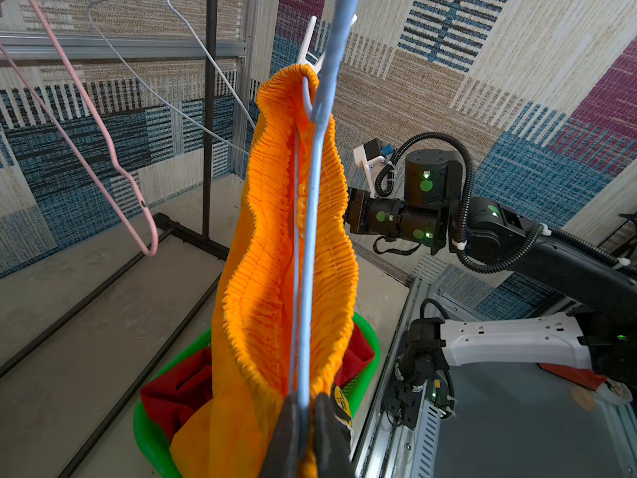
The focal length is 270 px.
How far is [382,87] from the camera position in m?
0.643

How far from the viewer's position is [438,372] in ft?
1.967

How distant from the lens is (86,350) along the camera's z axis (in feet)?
1.469

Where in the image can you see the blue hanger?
(314, 215)

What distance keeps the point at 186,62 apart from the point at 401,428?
0.907 meters

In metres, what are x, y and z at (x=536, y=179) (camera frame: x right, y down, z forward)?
(0.472, -0.121, 0.595)

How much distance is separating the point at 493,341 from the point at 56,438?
682mm

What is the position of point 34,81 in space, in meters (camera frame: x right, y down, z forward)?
(-0.489, -0.254, 0.435)

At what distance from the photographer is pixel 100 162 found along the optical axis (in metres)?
0.599

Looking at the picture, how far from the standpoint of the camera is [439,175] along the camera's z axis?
354 mm

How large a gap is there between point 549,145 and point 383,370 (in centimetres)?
55.4

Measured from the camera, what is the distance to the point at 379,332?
63.6 cm

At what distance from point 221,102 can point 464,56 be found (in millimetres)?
673

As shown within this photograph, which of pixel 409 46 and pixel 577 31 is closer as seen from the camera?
pixel 577 31

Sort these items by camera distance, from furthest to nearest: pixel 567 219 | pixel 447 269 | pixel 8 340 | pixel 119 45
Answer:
pixel 447 269 > pixel 567 219 > pixel 119 45 > pixel 8 340

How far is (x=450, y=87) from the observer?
583mm

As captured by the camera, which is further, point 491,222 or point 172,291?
point 172,291

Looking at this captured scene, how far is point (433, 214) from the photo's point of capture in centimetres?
37.7
